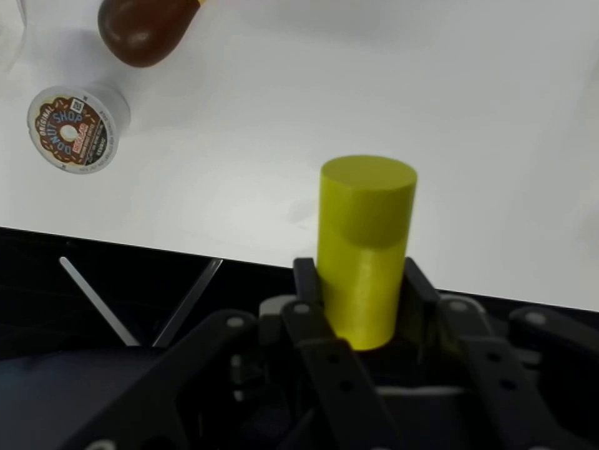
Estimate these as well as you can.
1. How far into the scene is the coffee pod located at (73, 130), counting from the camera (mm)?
Depth: 244 mm.
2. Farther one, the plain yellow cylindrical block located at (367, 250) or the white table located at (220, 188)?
Looks like the white table.
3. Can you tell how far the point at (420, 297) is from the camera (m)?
Close to 0.142 m.
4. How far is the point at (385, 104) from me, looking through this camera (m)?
About 0.295 m.
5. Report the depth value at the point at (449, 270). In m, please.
The point at (449, 270) sits about 0.359 m away.
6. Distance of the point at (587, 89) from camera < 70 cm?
yes
